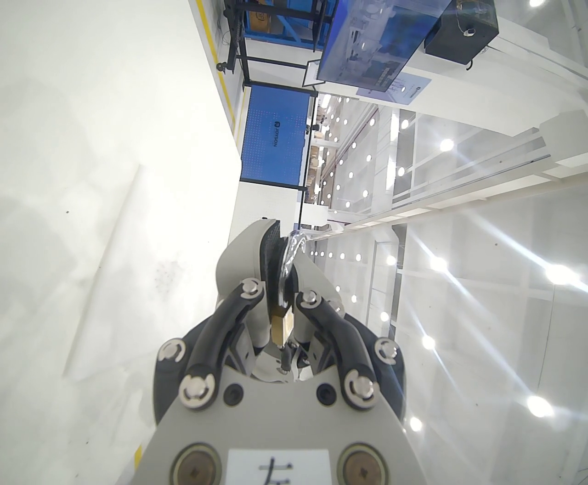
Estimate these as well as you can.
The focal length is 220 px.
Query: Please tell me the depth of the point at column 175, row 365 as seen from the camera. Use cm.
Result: I'd estimate 6.8 cm.
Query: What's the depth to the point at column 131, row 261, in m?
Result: I'd say 0.224 m.
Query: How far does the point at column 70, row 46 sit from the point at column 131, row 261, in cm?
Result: Just about 17.9 cm.
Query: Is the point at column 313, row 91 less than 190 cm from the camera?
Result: No.
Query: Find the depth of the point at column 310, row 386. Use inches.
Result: 2.4 in or so.
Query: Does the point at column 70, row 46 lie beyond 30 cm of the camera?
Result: No.
